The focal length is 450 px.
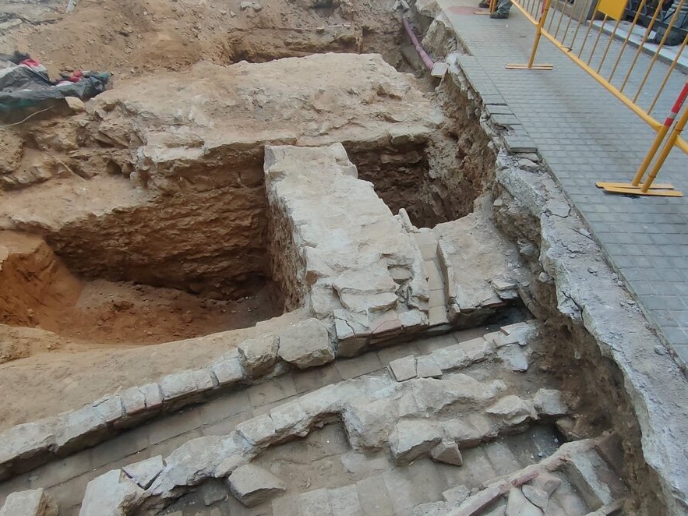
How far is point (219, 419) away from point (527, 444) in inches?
76.5

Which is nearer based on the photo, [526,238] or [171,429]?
[171,429]

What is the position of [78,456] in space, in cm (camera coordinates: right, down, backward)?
(-165, 123, -279)

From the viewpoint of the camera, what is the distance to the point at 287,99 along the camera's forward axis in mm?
5473

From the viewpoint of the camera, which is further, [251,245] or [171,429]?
[251,245]

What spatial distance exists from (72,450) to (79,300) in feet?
9.27

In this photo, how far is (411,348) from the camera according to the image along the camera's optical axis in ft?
10.8

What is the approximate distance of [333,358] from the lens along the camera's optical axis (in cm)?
312

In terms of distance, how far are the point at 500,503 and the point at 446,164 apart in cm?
403

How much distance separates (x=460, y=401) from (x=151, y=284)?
4.38 meters

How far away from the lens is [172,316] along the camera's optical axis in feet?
18.3

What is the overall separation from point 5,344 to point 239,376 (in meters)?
2.03

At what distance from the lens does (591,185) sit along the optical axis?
358 centimetres

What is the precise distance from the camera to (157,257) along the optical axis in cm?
551

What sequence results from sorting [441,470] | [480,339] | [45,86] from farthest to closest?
1. [45,86]
2. [480,339]
3. [441,470]

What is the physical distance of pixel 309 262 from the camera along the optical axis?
350 centimetres

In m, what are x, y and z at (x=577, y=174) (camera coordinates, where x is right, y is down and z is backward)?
(1.93, -0.68, -3.71)

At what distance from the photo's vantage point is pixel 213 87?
18.2 feet

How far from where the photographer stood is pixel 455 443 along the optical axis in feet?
8.50

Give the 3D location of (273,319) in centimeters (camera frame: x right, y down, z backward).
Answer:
(-55, 48, -351)

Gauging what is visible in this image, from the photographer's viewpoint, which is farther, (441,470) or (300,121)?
(300,121)

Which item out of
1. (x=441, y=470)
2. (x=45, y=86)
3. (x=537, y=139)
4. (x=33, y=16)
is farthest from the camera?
(x=33, y=16)

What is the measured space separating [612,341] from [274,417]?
6.45 ft
